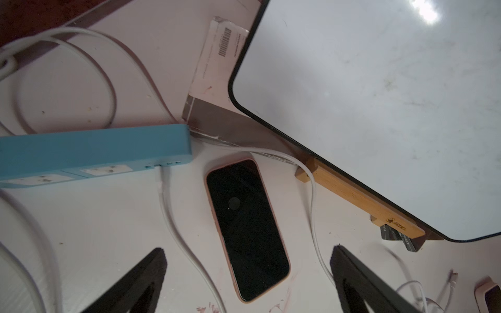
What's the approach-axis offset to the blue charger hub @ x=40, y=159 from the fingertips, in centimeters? Roughly 6.1 cm
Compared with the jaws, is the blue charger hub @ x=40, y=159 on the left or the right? Left
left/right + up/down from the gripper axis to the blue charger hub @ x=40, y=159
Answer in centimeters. Left 16.5 cm / up 2.3 cm
